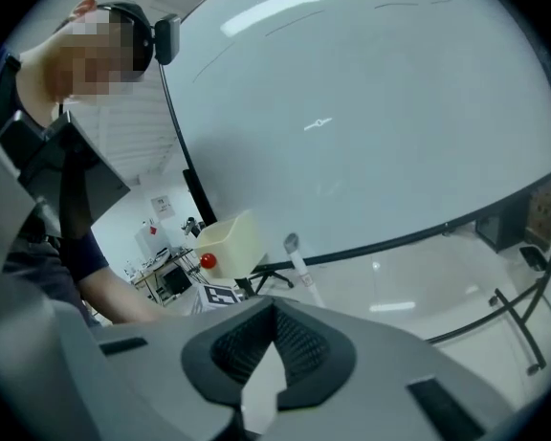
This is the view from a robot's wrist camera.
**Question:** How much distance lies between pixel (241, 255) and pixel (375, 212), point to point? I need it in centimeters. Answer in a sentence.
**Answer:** The straight-line distance between pixel (241, 255) and pixel (375, 212) is 25.7 cm.

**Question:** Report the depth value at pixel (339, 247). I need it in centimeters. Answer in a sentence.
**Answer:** Seen from the camera, pixel (339, 247) lies at a depth of 27.5 cm.

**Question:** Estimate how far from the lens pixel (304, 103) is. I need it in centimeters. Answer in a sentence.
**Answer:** Pixel (304, 103) lies at roughly 21.3 cm from the camera.

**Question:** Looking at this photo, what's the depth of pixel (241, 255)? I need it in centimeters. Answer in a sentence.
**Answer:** Seen from the camera, pixel (241, 255) lies at a depth of 26.0 cm.

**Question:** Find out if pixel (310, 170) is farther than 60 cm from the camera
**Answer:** no

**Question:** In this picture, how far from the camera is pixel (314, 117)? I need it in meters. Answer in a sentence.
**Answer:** The z-distance from the camera to pixel (314, 117) is 0.216 m.

